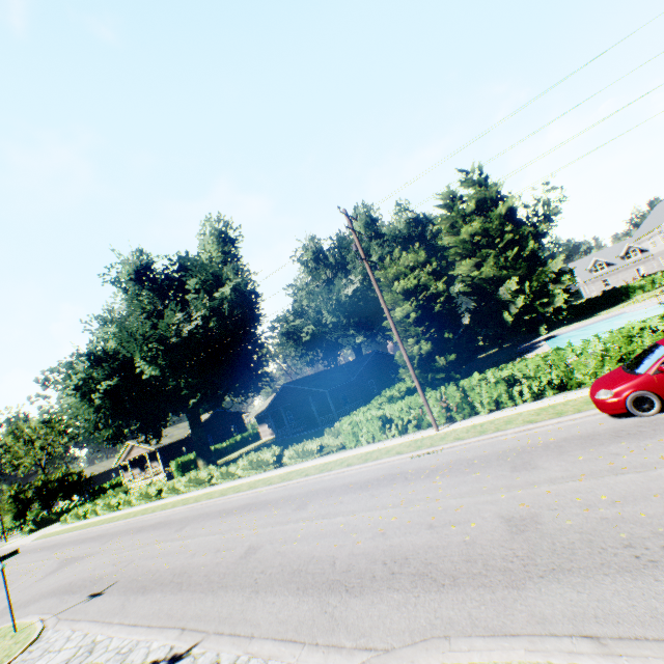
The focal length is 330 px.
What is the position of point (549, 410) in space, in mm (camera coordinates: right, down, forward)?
(8081, 2912, 12344)

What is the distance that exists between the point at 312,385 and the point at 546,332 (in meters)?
31.3

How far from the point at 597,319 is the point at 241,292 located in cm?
3672

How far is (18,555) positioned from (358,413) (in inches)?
1355

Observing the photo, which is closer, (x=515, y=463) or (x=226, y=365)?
(x=515, y=463)

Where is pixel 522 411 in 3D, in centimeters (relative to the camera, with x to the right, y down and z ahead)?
(775, 323, 1352)

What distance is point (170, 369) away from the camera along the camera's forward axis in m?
26.8

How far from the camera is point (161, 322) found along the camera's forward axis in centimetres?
2639

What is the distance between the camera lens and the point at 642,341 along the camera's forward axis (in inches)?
490

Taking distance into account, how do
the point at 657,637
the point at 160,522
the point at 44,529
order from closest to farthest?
the point at 657,637
the point at 160,522
the point at 44,529

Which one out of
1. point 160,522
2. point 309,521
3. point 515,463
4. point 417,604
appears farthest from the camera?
point 160,522

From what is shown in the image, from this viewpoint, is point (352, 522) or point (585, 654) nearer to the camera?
point (585, 654)

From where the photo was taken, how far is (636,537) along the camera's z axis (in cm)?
519

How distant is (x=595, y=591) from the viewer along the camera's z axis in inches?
180

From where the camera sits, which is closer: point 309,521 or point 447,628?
point 447,628

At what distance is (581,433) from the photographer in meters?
9.64

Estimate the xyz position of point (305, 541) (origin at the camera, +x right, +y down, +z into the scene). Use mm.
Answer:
(-768, 6066, 9633)

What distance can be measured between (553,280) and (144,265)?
47.4m

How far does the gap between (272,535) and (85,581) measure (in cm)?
975

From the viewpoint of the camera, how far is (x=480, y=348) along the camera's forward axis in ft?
129

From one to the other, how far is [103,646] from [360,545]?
677cm

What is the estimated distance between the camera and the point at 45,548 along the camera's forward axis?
27.5 m

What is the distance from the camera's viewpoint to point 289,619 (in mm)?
6438
